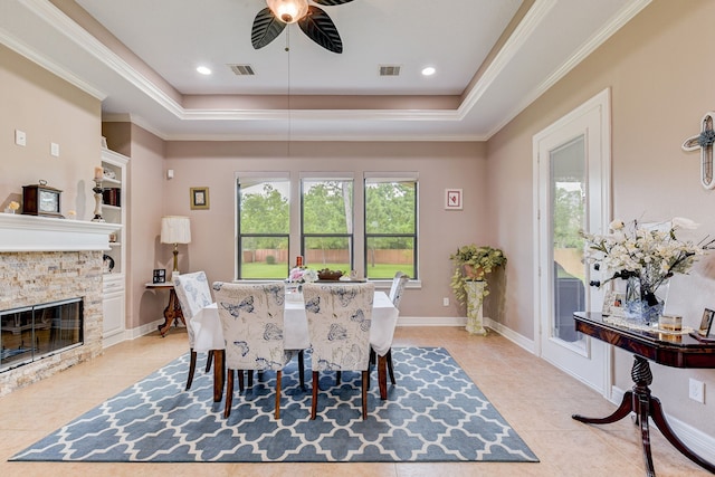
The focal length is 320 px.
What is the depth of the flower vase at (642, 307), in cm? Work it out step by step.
Endpoints: (638, 278), (638, 323)
Physical size ≈ 26.9 cm
Apparent size = 323 − 278 = 45 px
Distance from the camera = focal length × physical size ÷ apparent size = 320 × 26.9 ÷ 45 = 191.3 cm
